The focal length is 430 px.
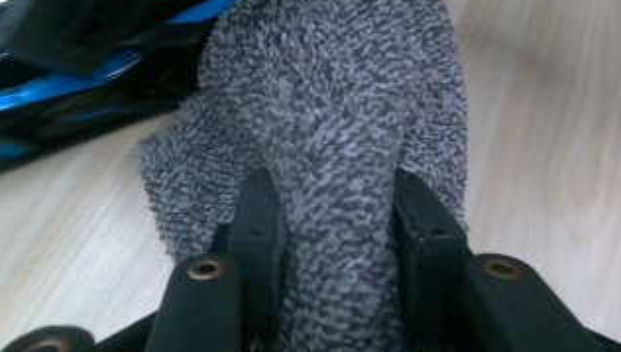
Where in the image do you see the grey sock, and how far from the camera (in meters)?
(342,95), 0.087 meters

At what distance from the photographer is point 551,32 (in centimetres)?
19.0

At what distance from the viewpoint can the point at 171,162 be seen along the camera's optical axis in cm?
11.7

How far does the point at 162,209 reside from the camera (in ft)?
0.375

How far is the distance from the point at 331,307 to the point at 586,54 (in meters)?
0.178

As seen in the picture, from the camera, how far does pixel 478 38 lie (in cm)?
18.2

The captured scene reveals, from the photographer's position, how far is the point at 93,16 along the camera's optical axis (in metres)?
0.098

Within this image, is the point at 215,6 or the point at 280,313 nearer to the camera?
the point at 280,313

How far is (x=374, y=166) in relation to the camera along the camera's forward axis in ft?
0.265

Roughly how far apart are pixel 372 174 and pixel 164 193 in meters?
0.061

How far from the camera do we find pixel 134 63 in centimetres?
12.1

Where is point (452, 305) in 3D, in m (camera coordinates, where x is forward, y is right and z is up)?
(0.072, 0.023, -0.021)

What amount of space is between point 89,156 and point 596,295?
17.0cm

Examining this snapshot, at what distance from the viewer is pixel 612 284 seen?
0.144 meters

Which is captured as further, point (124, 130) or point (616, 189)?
point (616, 189)

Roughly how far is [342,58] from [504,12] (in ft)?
0.443

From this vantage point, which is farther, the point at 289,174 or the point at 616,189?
the point at 616,189

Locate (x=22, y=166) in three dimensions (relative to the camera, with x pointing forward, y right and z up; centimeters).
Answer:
(12.9, -9.1, 0.3)
